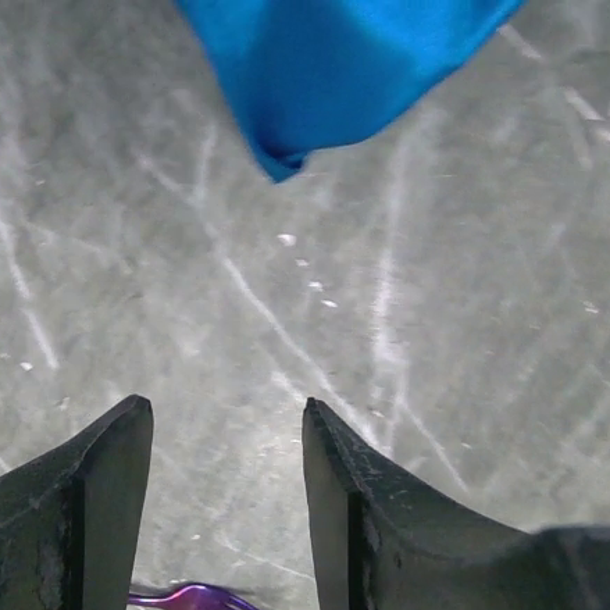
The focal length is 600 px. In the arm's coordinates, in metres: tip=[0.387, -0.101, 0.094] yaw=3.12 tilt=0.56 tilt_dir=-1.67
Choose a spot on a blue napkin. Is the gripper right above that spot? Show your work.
Blue napkin: pixel (327, 66)
Spot straight below the gripper: (224, 311)
Offset right in the picture ≈ 0.027 m
Offset up in the picture ≈ 0.082 m
Picture right, in the arm's axes = (cos(yaw), sin(yaw)) = (cos(3.12), sin(3.12)) = (-1.000, 0.022)
Picture up, in the arm's axes = (-sin(yaw), cos(yaw)) = (-0.022, -1.000)
Move = offset right × picture right + offset up × picture up = 0.027 × (-1.000, 0.022) + 0.082 × (-0.022, -1.000) = (-0.029, -0.081) m
Goal = tip + move = (0.387, -0.101) + (-0.029, -0.081) = (0.358, -0.182) m
Distance to move = √((-0.029)² + (-0.081)²) = 0.086 m
Lined up (within 0.02 m)? 0.086 ≥ 0.02, so no
